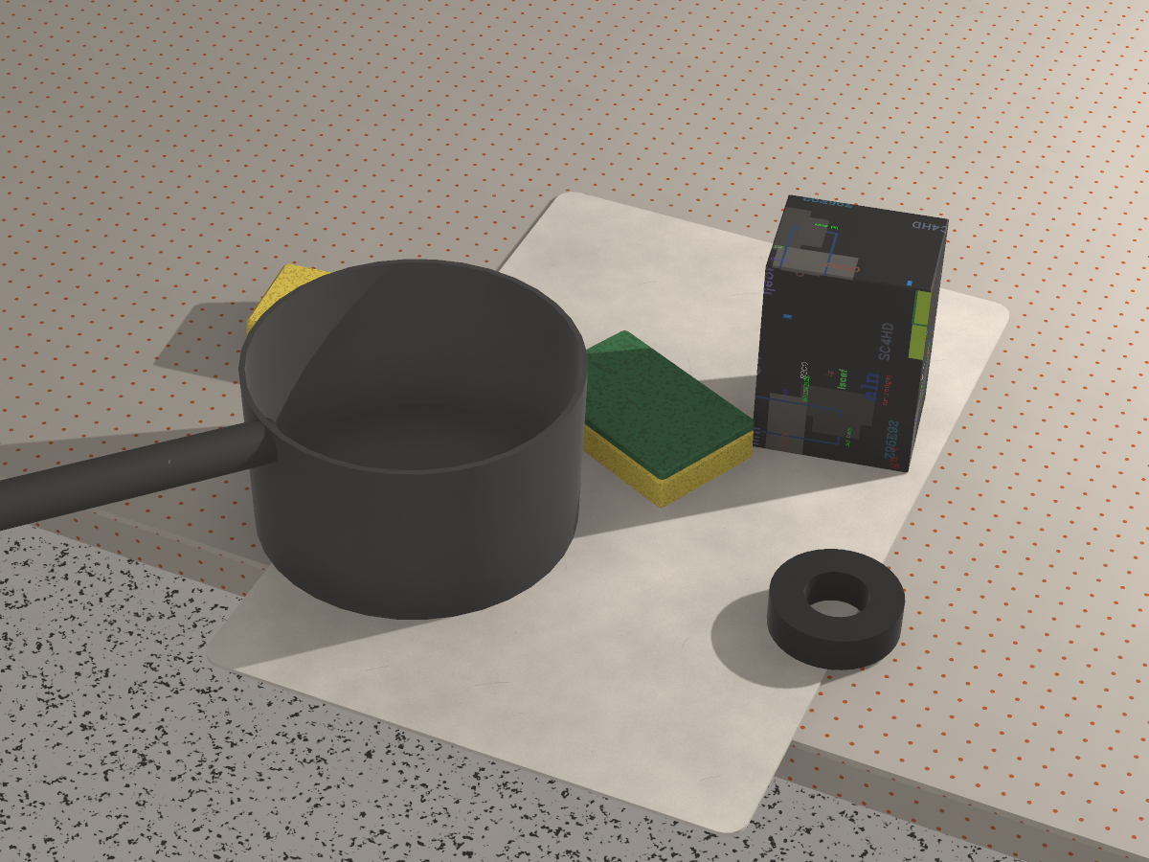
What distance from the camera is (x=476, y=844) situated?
7.393 ft

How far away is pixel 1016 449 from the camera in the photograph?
4.669 ft

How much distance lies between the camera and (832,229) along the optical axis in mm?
1366

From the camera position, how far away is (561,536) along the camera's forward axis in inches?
52.57

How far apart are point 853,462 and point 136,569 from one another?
1.236m

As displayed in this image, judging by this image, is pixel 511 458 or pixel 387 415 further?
pixel 387 415

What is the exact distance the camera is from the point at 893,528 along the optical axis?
1369 mm

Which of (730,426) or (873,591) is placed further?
(730,426)

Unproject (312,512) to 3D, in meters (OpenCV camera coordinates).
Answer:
(-0.125, 0.039, 1.282)

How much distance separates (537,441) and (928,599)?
217 mm

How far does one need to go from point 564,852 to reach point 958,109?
832 millimetres

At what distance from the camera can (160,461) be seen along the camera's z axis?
123.8 cm

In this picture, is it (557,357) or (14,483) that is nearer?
(14,483)

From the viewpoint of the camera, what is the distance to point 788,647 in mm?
1294

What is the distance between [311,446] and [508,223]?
235 mm

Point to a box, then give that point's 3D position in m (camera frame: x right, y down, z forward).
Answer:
(847, 331), at (0.137, -0.050, 1.355)

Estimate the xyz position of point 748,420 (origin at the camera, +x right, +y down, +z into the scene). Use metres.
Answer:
(0.090, -0.005, 1.393)

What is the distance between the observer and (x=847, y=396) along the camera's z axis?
138.0 centimetres
